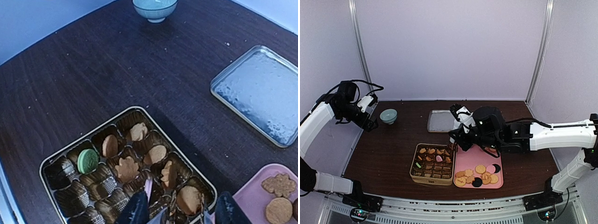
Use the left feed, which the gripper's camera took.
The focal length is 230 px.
Query: Q: how far are the fingertips from the tan cookie seen at (188, 198) in m? Just the number.
Result: 0.194
